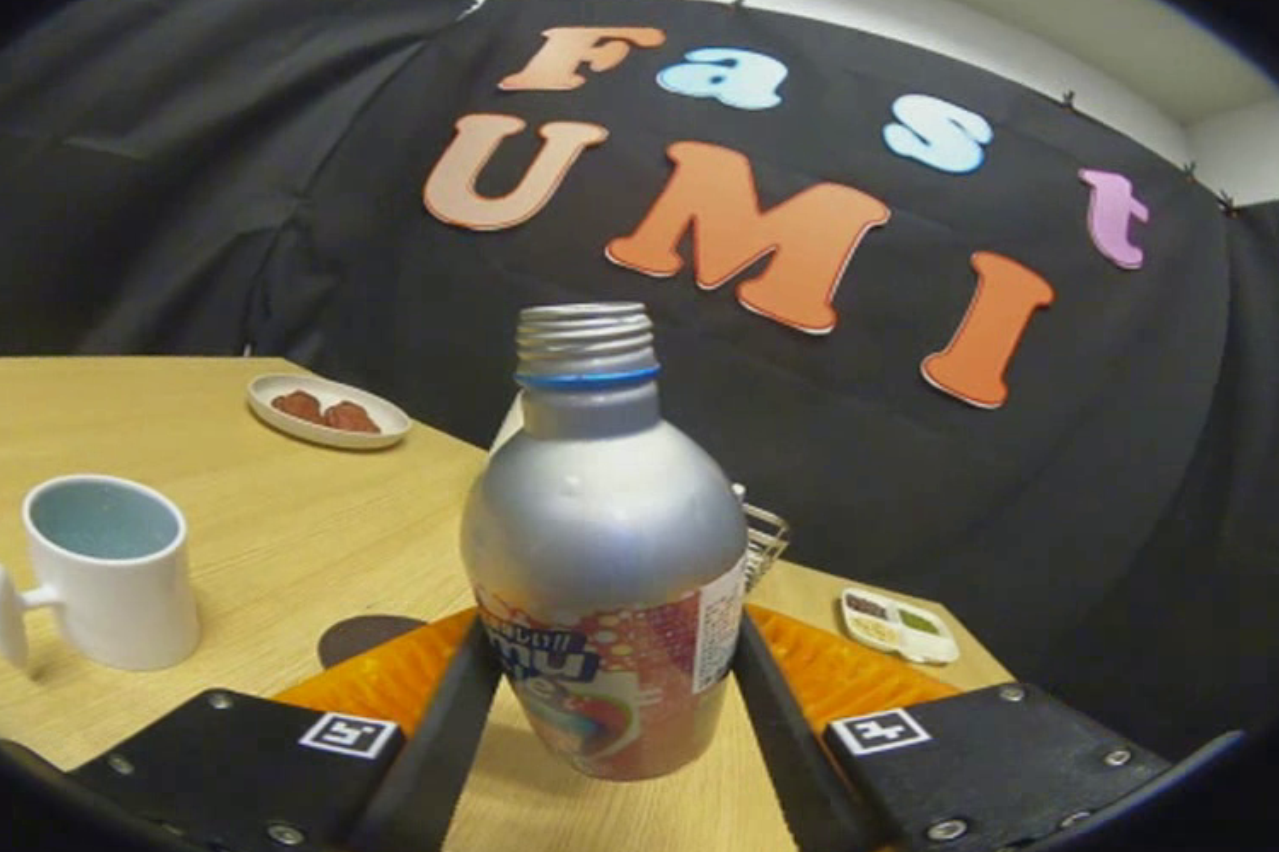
To move the compartment tray near 897,626 away from the middle of the image, do I slide it right or left?
Answer: right
Bucketing x into two bins where bin 0 is the right half, which does the part of the compartment tray near 897,626 fall in, column 1 or column 0?
Answer: column 0
With pixel x increasing to the right, is the small dish near 328,411's x-coordinate minus the image centre's x negative or positive?
Answer: negative
